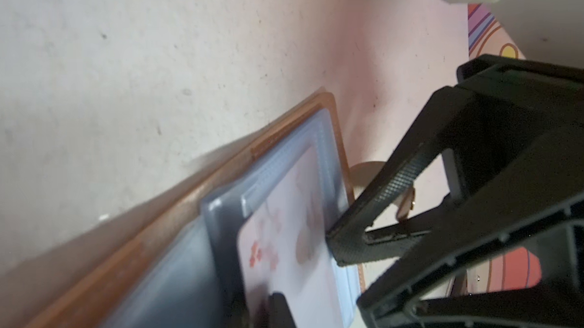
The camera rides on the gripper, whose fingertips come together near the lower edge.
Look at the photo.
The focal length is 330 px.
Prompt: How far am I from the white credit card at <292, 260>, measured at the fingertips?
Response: Looks like 2.7cm.

